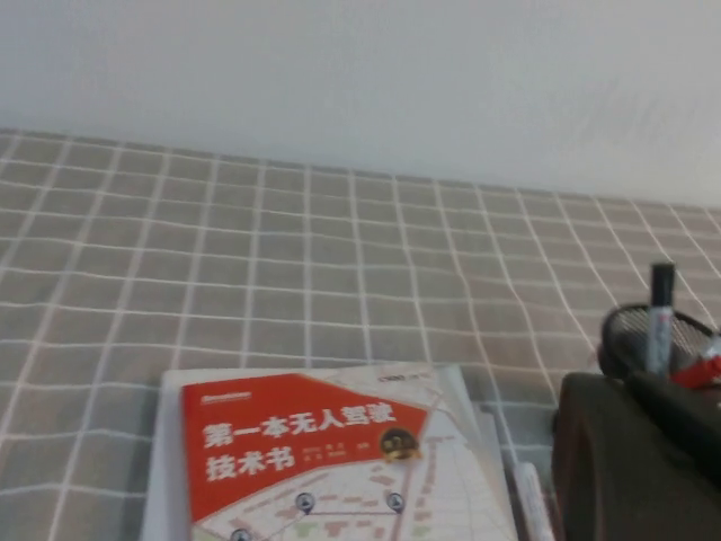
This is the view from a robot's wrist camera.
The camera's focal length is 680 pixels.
Query: How far is point <340, 273> from me, looking through this camera?
Options: 95.0 centimetres | 60.1 centimetres
Result: 60.1 centimetres
Query: How far is point <285, 441> from me, looking through this camera?
Options: 80.3 centimetres | 41.2 centimetres
Result: 41.2 centimetres
Query: How far is point <74, 315> from me, looking through this camera?
Options: 81.6 centimetres | 130.1 centimetres | 51.2 centimetres | 32.1 centimetres
Result: 51.2 centimetres
Query: How far is point <482, 271> from me, looking through this camera?
Options: 180.4 centimetres | 64.0 centimetres | 107.4 centimetres
Result: 64.0 centimetres
Query: How far is point <492, 248> from me, looking through this camera?
Options: 43.8 centimetres | 67.2 centimetres
Result: 67.2 centimetres
Query: How far is point <202, 364> from me, looking through this camera?
Options: 49.3 centimetres | 80.0 centimetres | 30.4 centimetres
Result: 49.3 centimetres
Query: Is point <125, 120> in excess of 30 centimetres from the lens?
Options: No | Yes
Result: Yes
Query: What's the straight distance from point <482, 271> over to point <492, 248>?
Options: 4.2 centimetres | 2.1 centimetres | 0.5 centimetres | 1.0 centimetres
Result: 4.2 centimetres
